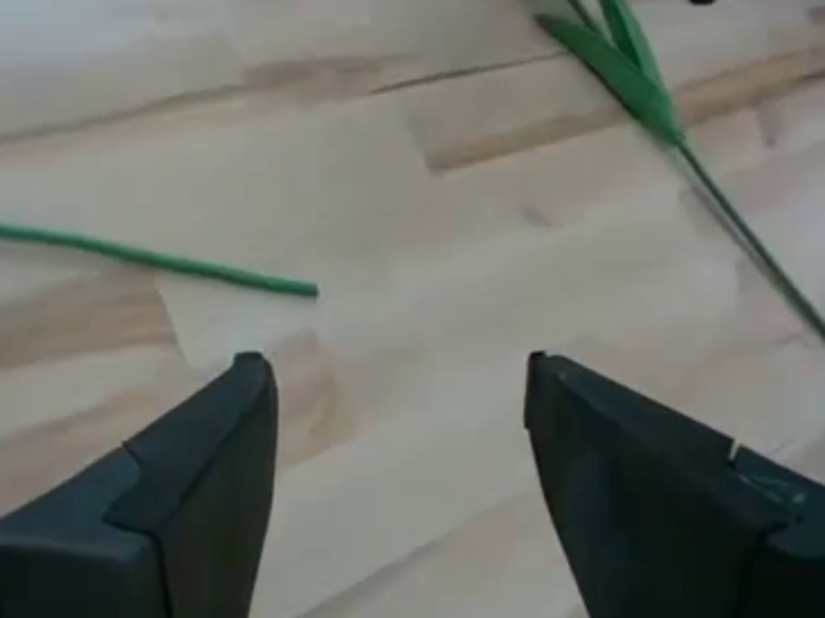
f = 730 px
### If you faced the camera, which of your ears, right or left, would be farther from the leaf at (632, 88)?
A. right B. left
A.

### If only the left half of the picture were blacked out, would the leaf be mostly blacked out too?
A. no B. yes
A.

